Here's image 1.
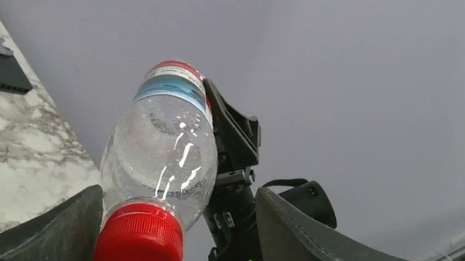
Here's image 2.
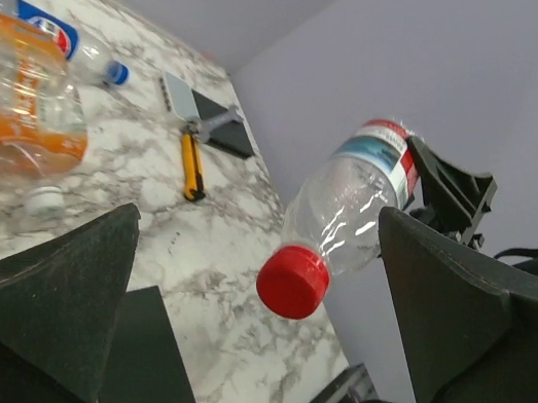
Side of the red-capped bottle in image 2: right.
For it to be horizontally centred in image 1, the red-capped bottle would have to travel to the right.
